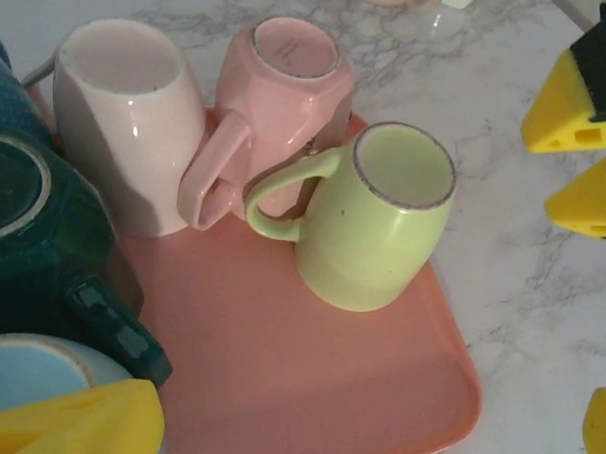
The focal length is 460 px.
Looking at the image, the pale green ceramic mug at 368,231 is positioned relative to the pink mug at 285,85 in this vertical direction: down.
Considering only the image's vertical axis, the way the pink mug at 285,85 lies from the tray at 295,396 is up.
